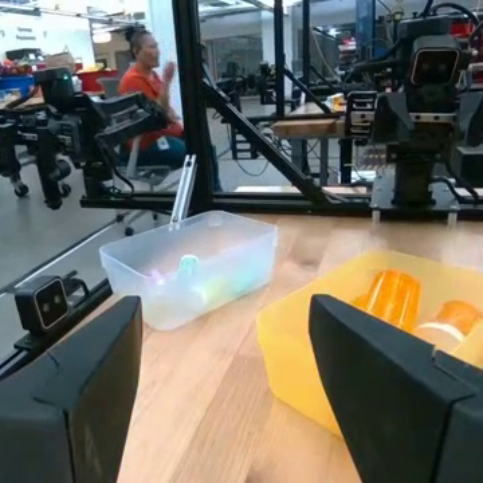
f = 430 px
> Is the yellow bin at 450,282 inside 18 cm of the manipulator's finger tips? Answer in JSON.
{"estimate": false}
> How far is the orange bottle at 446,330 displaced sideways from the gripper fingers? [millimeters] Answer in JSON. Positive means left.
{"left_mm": -180}
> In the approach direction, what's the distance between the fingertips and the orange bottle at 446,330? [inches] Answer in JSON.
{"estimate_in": 7.3}
